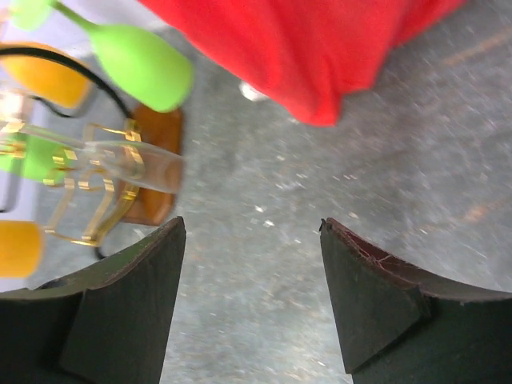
Query: How far is the fingertip position from the red cloth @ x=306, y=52? Answer in a sentence.
Result: Right now, the red cloth is 20.8 centimeters from the gripper tips.
